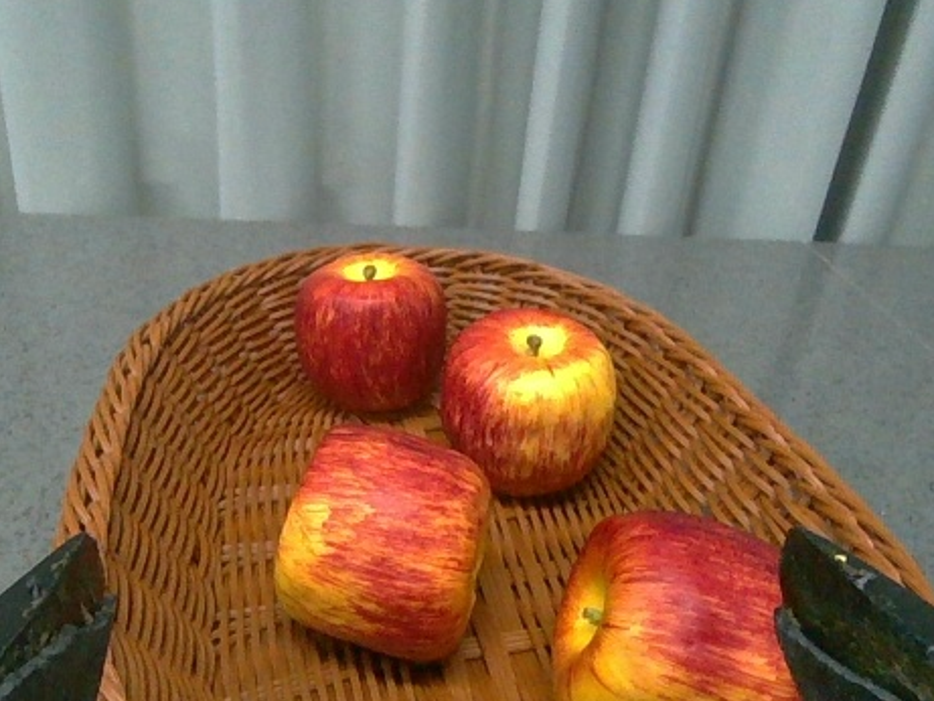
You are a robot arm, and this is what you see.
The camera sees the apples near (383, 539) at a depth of 0.223 m.
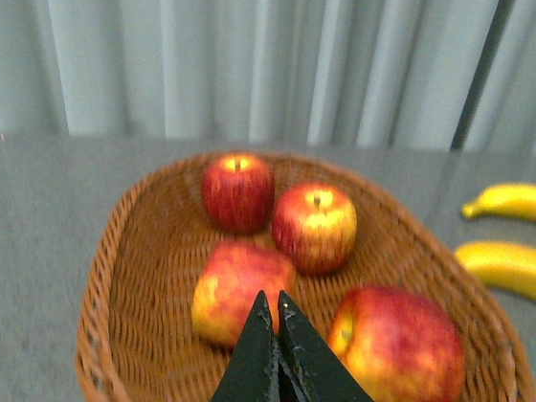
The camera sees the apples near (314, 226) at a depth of 0.290 m.
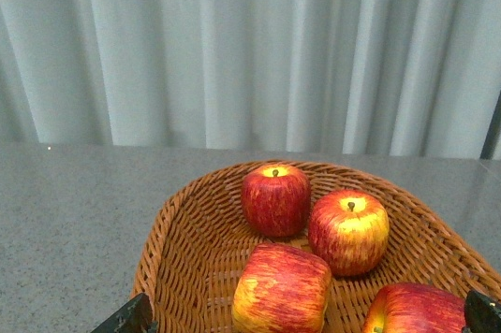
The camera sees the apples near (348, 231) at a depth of 0.298 m.
